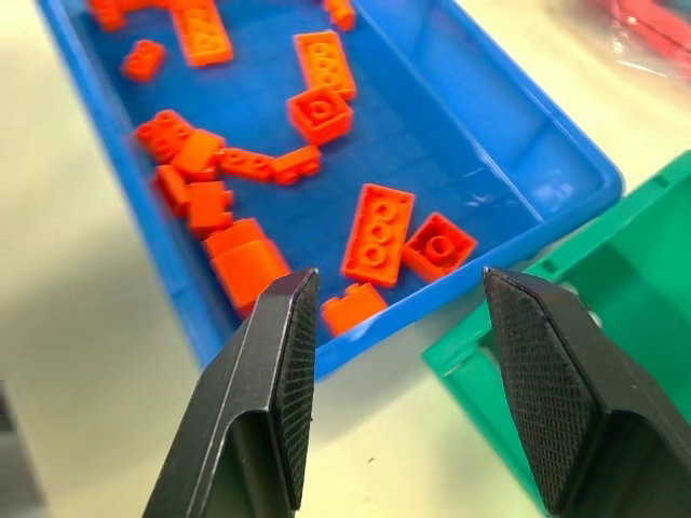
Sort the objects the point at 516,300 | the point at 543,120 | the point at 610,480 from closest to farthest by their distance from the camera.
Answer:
the point at 610,480, the point at 516,300, the point at 543,120

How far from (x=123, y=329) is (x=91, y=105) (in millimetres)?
120

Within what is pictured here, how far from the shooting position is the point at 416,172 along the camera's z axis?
10.66 inches

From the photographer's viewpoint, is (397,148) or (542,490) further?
(397,148)

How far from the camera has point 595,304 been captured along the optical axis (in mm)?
239

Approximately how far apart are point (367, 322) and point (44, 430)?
169mm

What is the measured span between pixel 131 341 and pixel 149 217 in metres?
0.073

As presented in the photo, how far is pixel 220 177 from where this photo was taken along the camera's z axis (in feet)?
0.848

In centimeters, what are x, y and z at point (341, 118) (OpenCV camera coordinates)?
(0.1, -8.9, 26.9)

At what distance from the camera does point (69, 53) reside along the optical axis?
237 mm

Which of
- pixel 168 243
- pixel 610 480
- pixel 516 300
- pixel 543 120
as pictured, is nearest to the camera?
pixel 610 480

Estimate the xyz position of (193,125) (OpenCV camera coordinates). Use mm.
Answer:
(-94, -86, 274)

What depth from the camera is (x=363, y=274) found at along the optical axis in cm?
22.8

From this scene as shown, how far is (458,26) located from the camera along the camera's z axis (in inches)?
10.70

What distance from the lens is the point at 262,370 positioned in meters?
0.065

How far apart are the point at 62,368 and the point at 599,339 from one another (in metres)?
0.246

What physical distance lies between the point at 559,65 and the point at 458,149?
147mm

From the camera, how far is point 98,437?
0.208 meters

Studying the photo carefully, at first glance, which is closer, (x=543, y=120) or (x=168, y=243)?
(x=168, y=243)

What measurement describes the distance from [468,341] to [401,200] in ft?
0.309

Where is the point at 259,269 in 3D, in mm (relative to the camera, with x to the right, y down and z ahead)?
(-40, 5, 215)

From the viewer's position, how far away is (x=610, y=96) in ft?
1.092

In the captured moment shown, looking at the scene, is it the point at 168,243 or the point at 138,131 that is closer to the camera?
the point at 168,243
